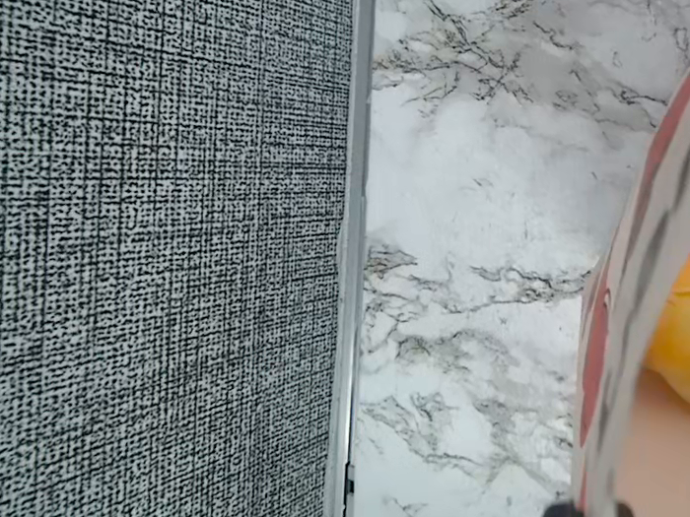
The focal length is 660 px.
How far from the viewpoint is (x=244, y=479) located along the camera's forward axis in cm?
49.3

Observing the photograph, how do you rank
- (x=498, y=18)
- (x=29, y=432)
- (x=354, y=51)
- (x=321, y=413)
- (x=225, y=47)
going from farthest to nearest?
(x=321, y=413)
(x=354, y=51)
(x=225, y=47)
(x=29, y=432)
(x=498, y=18)

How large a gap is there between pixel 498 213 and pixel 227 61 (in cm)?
18.9

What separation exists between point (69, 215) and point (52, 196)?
0.012 meters

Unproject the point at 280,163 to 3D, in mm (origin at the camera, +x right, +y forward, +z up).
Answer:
(-38, 475, 60)

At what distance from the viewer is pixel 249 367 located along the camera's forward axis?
0.483 meters

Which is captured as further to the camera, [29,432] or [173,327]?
[173,327]

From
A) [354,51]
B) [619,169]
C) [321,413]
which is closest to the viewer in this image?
[619,169]

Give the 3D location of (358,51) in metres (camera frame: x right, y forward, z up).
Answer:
(0.010, 0.463, 0.133)

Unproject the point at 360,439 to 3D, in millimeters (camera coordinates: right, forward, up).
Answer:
(15, 453, -105)

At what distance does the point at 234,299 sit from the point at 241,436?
0.276ft

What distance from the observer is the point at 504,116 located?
36.3cm

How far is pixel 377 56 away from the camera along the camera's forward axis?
1.370 ft

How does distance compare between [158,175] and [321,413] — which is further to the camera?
[321,413]

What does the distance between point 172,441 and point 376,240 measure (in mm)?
155

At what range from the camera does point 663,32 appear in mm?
296

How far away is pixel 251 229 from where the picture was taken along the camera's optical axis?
0.468 metres

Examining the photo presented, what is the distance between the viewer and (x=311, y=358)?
518 millimetres

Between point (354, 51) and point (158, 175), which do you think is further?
point (354, 51)

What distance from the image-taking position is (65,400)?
1.337ft

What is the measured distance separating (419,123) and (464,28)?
0.061 meters

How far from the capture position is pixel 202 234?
44.5cm

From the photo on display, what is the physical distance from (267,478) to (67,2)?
30.1 centimetres
